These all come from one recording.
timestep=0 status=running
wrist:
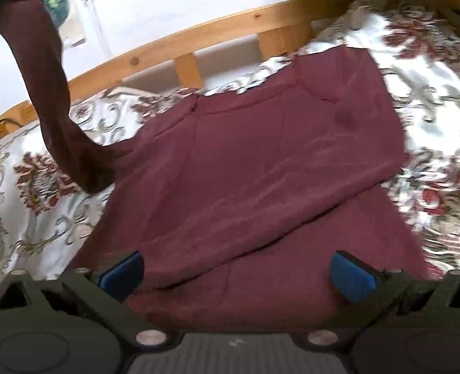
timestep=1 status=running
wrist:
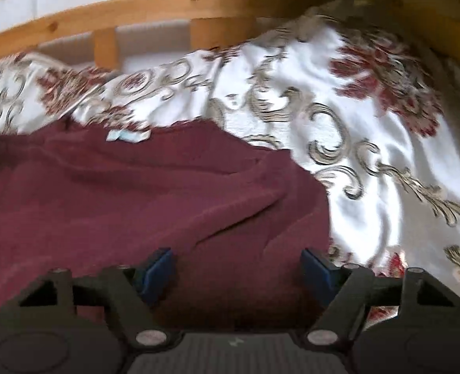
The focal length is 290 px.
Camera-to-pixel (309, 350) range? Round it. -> 5 cm
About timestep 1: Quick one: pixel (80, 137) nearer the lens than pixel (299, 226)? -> no
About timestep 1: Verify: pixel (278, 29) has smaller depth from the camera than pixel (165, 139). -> no
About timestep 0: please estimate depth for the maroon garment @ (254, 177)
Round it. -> 33 cm
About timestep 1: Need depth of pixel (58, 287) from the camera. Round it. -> 7 cm
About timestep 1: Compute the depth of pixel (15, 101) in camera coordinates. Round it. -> 41 cm
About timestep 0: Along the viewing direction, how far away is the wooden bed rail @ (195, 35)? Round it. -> 56 cm
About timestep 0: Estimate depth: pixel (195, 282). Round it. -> 22 cm
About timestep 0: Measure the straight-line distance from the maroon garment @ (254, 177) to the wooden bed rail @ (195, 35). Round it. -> 40 cm
